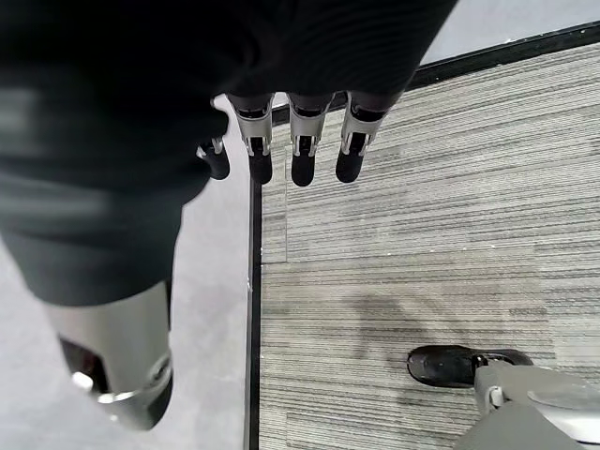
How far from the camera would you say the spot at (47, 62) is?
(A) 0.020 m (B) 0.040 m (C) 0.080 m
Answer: B
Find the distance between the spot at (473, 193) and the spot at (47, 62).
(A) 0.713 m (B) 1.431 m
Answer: A
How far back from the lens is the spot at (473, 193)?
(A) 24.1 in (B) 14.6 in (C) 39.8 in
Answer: A
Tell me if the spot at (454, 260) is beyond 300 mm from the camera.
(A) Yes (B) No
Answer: A
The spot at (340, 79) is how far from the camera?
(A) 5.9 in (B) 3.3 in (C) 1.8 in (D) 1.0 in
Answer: B
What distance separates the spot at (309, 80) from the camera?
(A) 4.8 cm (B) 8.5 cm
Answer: B
